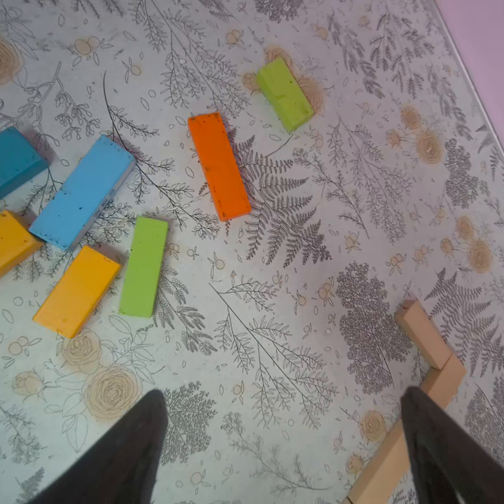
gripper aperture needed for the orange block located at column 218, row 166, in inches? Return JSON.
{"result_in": 1.2}
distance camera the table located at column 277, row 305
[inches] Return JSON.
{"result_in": 10.9}
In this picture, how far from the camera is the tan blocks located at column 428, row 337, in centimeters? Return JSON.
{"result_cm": 31.4}
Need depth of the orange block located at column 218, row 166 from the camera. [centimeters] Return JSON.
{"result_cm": 25.6}
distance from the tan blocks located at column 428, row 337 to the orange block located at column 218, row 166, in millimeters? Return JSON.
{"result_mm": 279}
